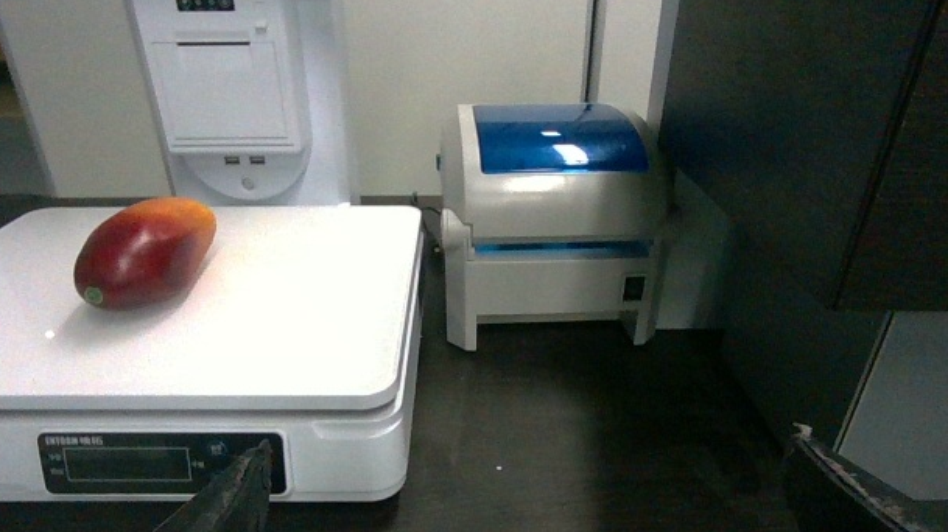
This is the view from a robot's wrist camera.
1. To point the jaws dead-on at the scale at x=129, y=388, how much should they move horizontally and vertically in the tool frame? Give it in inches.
left 7.3 in; down 4.9 in
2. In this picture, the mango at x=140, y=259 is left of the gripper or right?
left
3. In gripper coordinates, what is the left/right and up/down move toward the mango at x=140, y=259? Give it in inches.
left 8.0 in; down 3.2 in
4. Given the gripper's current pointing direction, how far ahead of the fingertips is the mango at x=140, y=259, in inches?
10.2 in
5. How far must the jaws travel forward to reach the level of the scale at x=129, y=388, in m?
0.186 m
